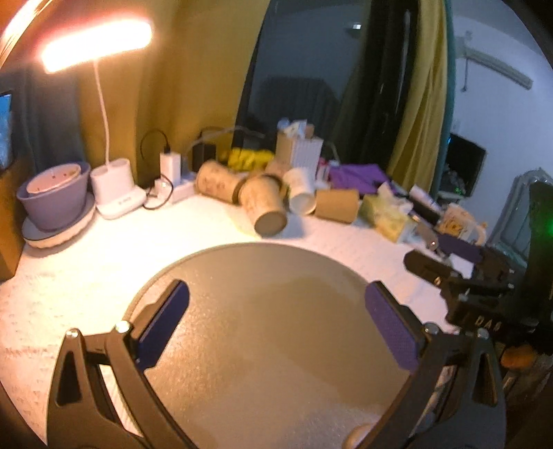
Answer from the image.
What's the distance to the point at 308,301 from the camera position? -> Roughly 9.1 inches from the viewpoint.
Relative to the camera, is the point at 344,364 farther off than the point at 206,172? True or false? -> false
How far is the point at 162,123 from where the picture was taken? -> Its depth is about 14.3 inches.
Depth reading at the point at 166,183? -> It's 14.7 inches away.
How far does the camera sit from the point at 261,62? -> 21.0 inches from the camera.
